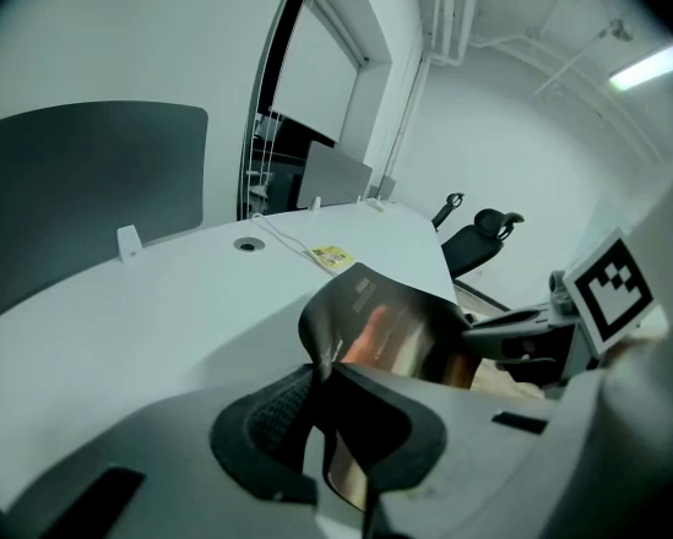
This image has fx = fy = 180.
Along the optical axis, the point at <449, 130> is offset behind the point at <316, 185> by 110.1 cm.
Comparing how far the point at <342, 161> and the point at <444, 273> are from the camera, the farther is the point at <342, 161>.
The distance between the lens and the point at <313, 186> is 64.4 cm.
